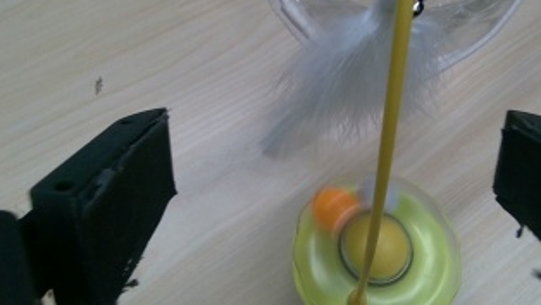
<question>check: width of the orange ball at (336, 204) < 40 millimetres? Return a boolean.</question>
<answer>true</answer>
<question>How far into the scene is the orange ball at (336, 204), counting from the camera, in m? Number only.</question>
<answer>0.204</answer>
